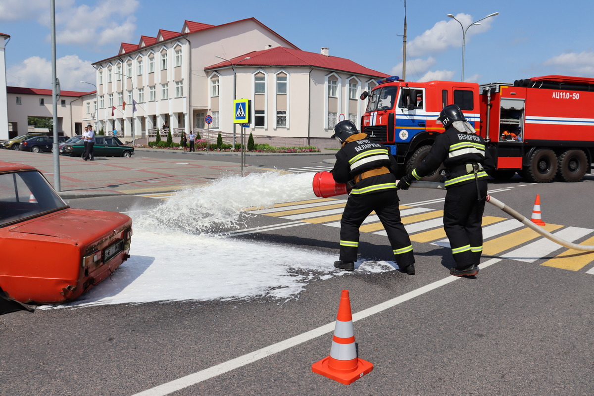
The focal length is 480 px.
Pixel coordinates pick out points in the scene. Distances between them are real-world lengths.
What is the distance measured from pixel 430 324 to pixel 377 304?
0.62m

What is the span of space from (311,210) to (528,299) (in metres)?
6.44

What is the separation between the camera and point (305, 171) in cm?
2278

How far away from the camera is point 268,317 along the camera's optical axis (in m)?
4.26

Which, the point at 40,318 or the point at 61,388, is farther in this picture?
the point at 40,318

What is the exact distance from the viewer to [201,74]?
50406mm

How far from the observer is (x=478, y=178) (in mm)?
5617

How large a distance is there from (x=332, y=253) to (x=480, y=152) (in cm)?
242

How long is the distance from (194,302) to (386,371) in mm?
2058

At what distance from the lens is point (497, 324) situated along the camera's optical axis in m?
4.20

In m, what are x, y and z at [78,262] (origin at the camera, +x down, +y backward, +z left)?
(0.53, -3.98, 1.82)

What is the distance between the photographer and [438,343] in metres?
3.78

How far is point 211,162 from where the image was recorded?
88.6 ft

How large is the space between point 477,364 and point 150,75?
58773 millimetres

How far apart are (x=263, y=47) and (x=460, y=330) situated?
2147 inches

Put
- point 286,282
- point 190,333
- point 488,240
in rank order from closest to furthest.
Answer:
point 190,333 < point 286,282 < point 488,240

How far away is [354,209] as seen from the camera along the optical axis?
18.4 feet

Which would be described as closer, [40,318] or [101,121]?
[40,318]

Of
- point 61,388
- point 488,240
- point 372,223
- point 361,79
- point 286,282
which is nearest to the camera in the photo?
point 61,388

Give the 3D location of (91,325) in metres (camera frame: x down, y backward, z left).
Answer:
(1.07, -4.00, 1.72)

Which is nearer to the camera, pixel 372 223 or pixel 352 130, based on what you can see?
pixel 352 130

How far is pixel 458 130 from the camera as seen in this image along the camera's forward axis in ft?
18.7

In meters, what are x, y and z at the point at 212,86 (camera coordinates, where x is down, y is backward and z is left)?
(-11.67, -50.00, 8.88)
